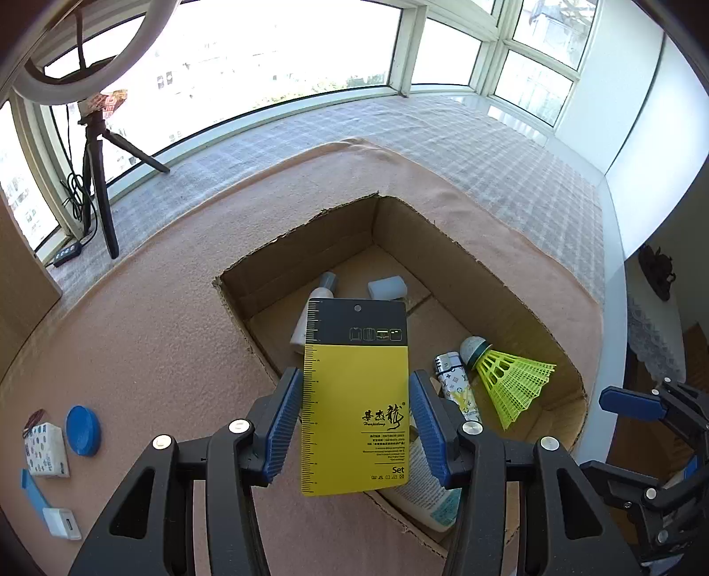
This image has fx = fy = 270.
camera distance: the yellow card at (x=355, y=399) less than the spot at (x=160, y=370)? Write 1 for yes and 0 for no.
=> 1
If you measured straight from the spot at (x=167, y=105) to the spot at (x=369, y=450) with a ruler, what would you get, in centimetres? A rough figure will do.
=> 57 centimetres
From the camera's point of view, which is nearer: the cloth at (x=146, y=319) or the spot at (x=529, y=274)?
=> The cloth at (x=146, y=319)
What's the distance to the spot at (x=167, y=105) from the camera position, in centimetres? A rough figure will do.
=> 30 centimetres
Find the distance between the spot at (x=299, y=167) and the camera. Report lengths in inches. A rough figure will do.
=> 14 inches
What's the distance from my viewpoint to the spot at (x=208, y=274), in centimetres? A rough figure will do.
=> 25 centimetres
